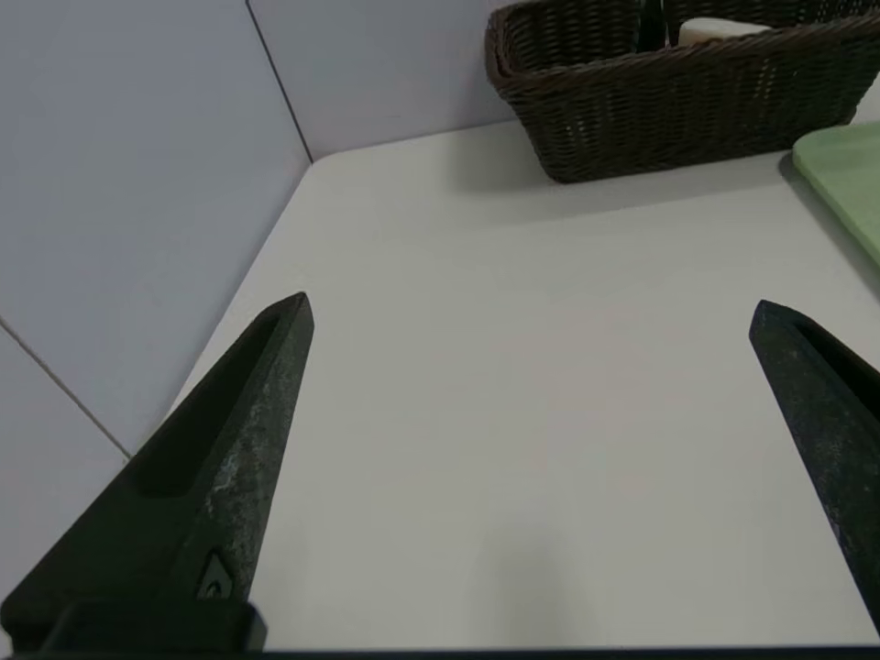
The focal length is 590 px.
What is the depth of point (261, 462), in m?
0.090
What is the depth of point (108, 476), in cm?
32.0
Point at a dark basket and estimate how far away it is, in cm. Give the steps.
Pixel: (681, 101)
Edges: (497, 92), (865, 92)
Size in pixels = 865 − 497 = 368 px
True size ≈ 25.6 cm
Distance from the camera = focal length × true size ÷ size in pixels = 590 × 25.6 ÷ 368 = 41.0 cm
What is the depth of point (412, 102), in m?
0.601
